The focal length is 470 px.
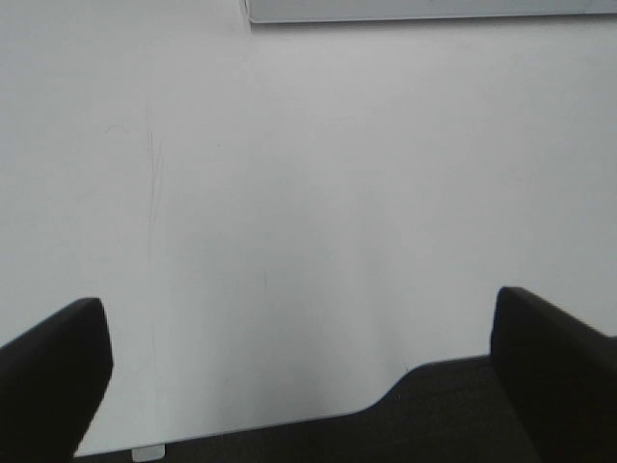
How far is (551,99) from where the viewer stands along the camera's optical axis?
45.5 centimetres

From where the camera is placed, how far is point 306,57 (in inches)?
17.87

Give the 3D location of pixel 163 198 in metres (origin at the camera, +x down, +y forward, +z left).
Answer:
(-0.010, 0.382, 0.115)

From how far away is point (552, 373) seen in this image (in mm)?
97

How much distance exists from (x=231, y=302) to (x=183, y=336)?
0.040 meters

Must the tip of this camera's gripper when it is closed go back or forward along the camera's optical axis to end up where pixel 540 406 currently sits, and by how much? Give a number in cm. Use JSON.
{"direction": "back", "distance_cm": 1.9}

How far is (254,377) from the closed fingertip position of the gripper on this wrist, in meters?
0.228

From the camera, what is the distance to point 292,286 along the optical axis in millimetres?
359

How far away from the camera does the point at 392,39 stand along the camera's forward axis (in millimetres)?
472

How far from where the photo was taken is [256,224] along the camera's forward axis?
0.379 m

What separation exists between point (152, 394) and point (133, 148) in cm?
19.7

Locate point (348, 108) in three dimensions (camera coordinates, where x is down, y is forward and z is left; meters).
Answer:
(-0.093, 0.433, -0.038)

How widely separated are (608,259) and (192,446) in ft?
1.141

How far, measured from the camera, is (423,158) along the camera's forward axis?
41.7cm

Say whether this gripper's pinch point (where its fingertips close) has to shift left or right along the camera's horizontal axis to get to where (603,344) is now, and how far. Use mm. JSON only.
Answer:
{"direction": "right", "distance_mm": 56}

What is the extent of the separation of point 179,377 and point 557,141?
0.377 metres

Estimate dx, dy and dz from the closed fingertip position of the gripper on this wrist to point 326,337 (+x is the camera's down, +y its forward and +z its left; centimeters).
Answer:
(6.0, 22.4, -1.4)

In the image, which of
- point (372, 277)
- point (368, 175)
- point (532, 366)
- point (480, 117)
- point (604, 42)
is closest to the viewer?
point (532, 366)

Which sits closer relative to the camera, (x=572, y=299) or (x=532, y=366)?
(x=532, y=366)

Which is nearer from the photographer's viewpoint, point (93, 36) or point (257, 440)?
point (257, 440)

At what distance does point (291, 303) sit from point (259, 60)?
23.3 centimetres

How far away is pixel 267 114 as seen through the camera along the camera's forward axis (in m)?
0.424

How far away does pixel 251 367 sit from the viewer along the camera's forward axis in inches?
13.07

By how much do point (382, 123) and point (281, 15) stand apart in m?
0.134

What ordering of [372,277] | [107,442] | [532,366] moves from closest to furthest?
[532,366] → [107,442] → [372,277]

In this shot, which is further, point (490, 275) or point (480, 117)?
point (480, 117)

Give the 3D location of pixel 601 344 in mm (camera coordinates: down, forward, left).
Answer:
(25, 90, -55)
